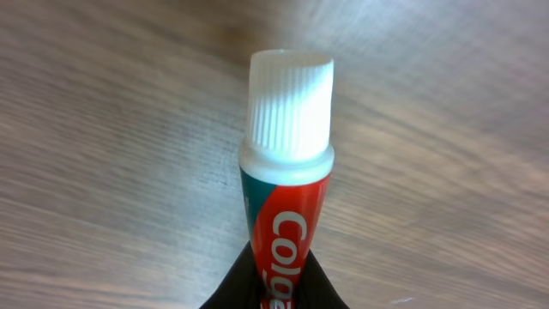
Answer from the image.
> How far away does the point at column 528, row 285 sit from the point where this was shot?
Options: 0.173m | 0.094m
0.173m
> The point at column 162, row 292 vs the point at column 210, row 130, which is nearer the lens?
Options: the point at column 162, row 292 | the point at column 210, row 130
the point at column 210, row 130
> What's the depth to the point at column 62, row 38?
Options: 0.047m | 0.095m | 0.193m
0.095m
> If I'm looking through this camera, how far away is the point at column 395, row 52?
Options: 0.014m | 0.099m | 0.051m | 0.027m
0.099m
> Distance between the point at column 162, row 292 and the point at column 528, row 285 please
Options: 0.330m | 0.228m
0.228m
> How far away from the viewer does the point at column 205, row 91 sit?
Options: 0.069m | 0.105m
0.105m
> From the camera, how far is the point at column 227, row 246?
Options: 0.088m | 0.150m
0.150m
